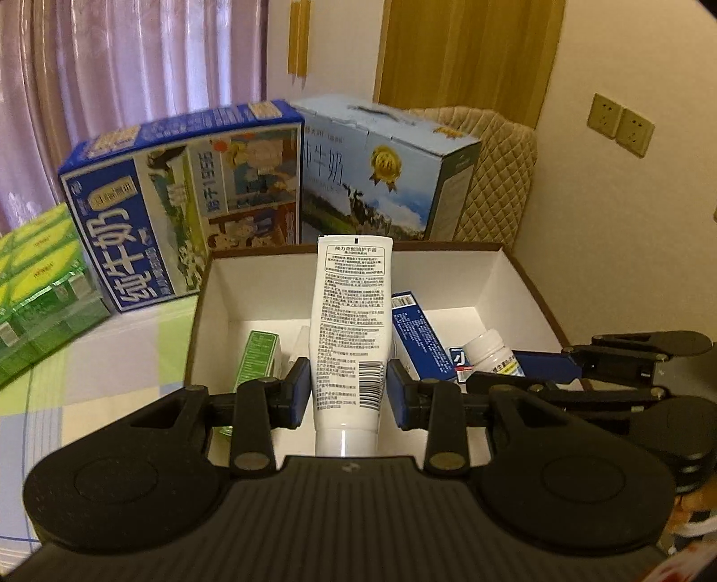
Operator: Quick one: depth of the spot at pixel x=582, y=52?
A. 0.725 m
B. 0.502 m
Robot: B
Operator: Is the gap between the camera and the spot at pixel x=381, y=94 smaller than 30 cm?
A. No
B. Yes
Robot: A
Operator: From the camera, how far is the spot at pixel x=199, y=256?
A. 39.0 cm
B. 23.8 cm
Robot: A
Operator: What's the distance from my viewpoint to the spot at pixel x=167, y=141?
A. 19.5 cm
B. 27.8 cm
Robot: B
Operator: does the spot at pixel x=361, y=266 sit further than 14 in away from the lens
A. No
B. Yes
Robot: A
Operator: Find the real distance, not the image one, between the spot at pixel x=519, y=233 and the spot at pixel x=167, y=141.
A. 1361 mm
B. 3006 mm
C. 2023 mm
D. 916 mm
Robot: D
